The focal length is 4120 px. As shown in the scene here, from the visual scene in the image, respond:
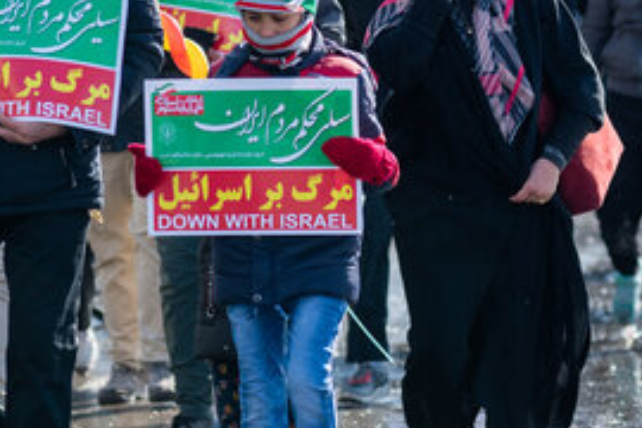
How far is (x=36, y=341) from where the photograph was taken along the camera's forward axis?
34.3 feet

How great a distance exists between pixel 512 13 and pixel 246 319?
1228mm

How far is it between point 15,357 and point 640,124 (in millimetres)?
6949

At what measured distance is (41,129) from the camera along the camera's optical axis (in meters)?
10.4

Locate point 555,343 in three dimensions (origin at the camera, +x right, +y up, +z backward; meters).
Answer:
(0.65, -0.36, -11.45)

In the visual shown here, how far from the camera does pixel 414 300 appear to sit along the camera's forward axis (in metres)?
11.5

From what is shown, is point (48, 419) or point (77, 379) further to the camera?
point (77, 379)

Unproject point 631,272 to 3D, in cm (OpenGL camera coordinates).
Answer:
(134, -25, -1782)

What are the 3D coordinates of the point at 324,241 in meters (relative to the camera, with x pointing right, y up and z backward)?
(0.01, -0.07, -10.79)

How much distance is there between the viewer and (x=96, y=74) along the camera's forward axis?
10.6 m

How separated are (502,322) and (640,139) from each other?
5.82m

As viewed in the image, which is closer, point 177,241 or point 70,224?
point 70,224

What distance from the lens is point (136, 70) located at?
10.8 m

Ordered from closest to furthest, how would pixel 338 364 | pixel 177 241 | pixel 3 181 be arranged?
pixel 3 181, pixel 177 241, pixel 338 364

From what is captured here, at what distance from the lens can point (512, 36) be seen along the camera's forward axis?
11.4 metres

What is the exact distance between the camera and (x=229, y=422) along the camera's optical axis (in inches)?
451

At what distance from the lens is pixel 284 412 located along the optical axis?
1077cm

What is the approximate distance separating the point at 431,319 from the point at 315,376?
753 mm

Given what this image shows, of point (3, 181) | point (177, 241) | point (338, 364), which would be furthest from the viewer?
point (338, 364)

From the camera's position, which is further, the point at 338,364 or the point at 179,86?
the point at 338,364

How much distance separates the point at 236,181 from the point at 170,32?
1919mm

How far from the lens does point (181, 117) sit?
10856 mm

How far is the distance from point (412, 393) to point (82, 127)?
5.00 feet
